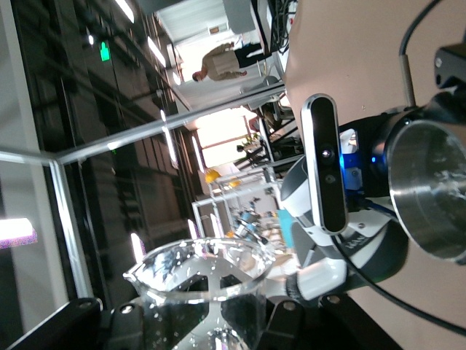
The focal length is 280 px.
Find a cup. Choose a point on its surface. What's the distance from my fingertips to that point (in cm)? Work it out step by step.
Where the fingertips would meet: pixel (216, 278), depth: about 16.4 cm
Cup: pixel (206, 282), depth: about 12.4 cm
Ahead = object depth - fingertip depth = 12.4 - 16.4 = -4.0 cm
Right of the fingertips: about -0.2 cm
Down from the fingertips: about -1.3 cm
Distance = sqrt(ahead^2 + right^2 + down^2) = sqrt((-4.0)^2 + (-0.2)^2 + (-1.3)^2) = 4.2 cm
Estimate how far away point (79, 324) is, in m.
0.093
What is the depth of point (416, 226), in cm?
16.5
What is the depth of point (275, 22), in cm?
94.2
